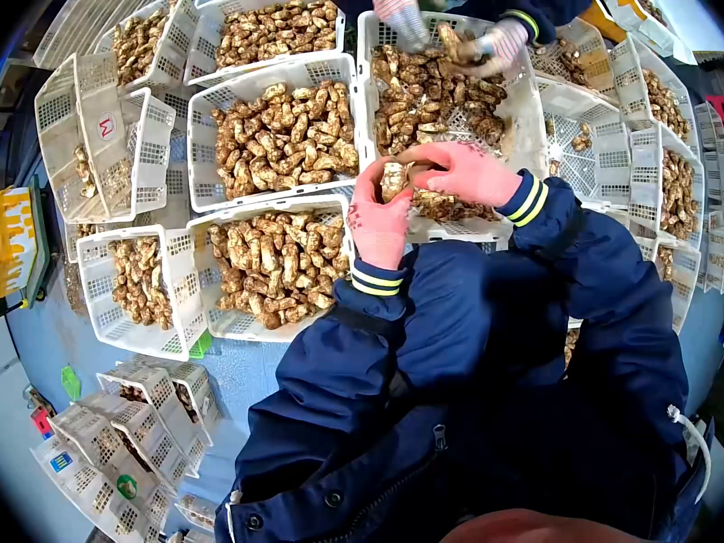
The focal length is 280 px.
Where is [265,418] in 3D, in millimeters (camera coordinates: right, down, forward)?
(-108, 163, 265)

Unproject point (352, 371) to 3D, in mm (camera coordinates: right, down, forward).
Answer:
(-11, 113, 303)

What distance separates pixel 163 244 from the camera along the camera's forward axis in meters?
0.510

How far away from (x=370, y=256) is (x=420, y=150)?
140mm

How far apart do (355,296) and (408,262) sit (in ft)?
0.396

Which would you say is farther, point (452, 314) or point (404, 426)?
point (452, 314)

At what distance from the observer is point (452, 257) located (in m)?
0.366

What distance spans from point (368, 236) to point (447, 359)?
20.4cm

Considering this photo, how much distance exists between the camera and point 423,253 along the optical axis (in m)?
0.388

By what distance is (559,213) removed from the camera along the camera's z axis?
9.13 inches

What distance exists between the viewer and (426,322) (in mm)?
378

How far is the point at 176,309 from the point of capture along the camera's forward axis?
55.5 centimetres

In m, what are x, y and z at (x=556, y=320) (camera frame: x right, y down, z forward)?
(0.271, 0.068, 0.314)

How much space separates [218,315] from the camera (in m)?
0.756

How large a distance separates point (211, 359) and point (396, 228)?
925 mm

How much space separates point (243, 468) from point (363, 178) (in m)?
0.355

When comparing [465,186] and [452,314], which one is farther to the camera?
[452,314]

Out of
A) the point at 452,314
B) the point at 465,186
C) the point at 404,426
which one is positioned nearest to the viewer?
the point at 404,426

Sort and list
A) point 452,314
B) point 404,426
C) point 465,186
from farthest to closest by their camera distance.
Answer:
point 452,314 > point 465,186 > point 404,426

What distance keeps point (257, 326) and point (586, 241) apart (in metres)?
0.773

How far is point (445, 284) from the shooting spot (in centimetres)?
36.4

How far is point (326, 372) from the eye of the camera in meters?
0.298
